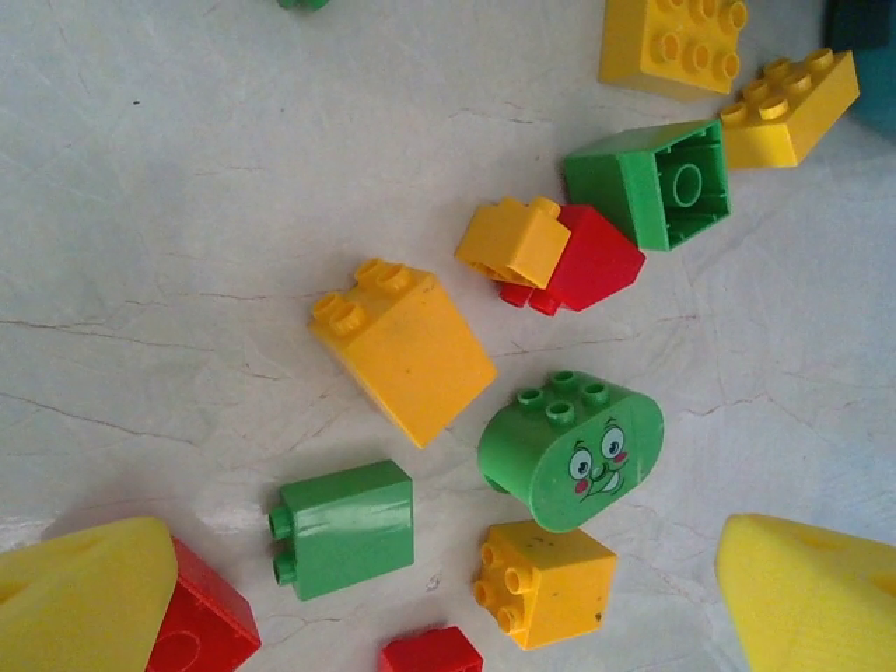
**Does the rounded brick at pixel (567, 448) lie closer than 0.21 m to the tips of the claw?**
yes

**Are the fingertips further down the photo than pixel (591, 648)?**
no

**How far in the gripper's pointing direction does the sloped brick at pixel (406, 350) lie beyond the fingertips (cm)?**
6.0 cm

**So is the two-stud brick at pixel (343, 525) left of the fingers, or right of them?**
left

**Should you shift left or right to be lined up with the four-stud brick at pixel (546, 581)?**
right

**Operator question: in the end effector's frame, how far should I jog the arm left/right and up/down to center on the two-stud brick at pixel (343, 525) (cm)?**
left: 2.9 cm / down: 5.0 cm

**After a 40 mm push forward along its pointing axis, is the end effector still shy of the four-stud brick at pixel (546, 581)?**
yes

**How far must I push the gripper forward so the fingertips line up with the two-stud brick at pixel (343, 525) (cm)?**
5.5 cm

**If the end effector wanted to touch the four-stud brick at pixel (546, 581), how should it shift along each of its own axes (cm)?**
right: 3.6 cm / down: 8.7 cm / forward: 6.6 cm

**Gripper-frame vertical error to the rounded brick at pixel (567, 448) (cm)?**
down: 3.9 cm

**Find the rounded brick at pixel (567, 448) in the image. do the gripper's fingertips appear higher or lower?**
lower

